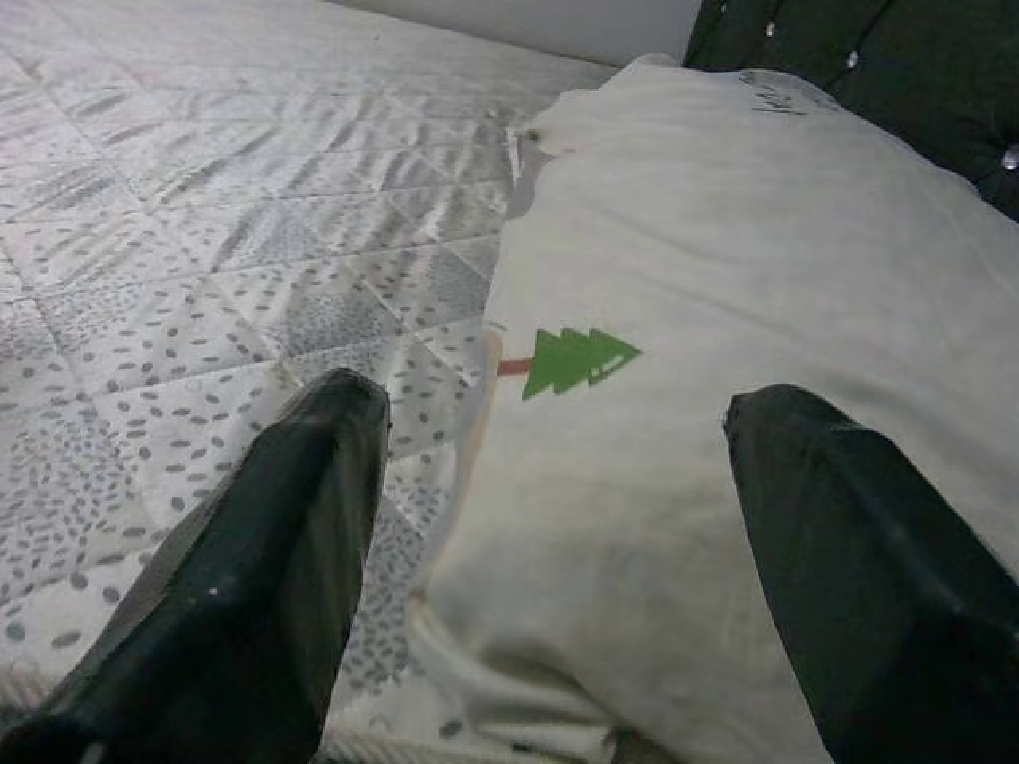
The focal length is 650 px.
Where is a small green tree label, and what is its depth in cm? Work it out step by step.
Position in the image: (567, 358)
Endpoints: (498, 369), (635, 349)
Size in the image = sqrt((635 - 498)^2 + (369 - 349)^2) = 138 px
Real size: about 6.0 cm
Depth = focal length * real size / size in the image = 650 * 6.0 / 138 = 28.3 cm
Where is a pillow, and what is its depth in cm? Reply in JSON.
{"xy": [726, 237], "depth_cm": 28.9}
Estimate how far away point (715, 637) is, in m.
0.21
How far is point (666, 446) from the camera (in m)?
0.23
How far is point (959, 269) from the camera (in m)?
0.27
